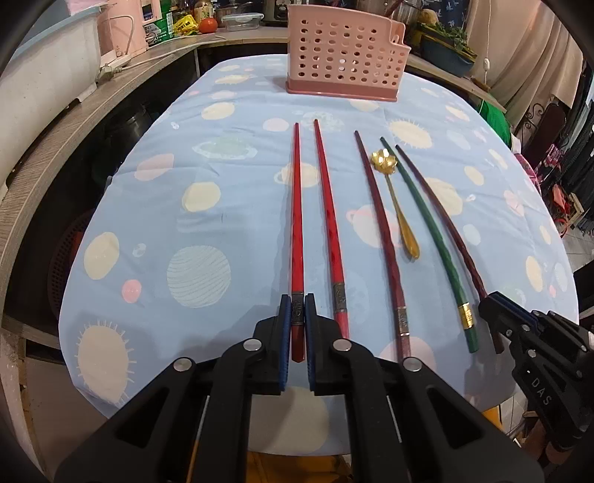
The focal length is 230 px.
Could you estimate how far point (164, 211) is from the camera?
171 mm

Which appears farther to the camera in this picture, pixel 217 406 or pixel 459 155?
pixel 459 155

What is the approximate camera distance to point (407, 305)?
14.2 cm

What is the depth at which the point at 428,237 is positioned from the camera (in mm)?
172

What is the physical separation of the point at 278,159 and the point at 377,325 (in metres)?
0.165

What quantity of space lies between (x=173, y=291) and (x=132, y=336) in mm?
47

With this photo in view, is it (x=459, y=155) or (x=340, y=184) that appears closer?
(x=340, y=184)

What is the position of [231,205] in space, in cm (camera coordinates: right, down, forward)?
(-5.3, -2.8, 17.6)

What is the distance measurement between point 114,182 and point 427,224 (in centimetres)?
32.4

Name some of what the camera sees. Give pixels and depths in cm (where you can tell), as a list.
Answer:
- planter (445,51)
- pink appliance (123,33)
- white tub (44,67)
- blue planet-print tablecloth (222,185): 18.7 cm
- wooden counter (74,123)
- gold flower-shaped spoon (408,238): 16.6 cm

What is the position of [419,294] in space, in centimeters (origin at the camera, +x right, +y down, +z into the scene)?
(8.8, 3.9, 14.6)

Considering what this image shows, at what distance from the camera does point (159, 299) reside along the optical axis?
0.441 feet

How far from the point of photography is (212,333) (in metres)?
0.127

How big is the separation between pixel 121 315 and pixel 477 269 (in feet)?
0.970

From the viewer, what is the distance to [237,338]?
0.127 m

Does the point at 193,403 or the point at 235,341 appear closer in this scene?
the point at 193,403

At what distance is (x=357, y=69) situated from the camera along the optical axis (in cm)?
25.7

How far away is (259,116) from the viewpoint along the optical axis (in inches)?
9.80
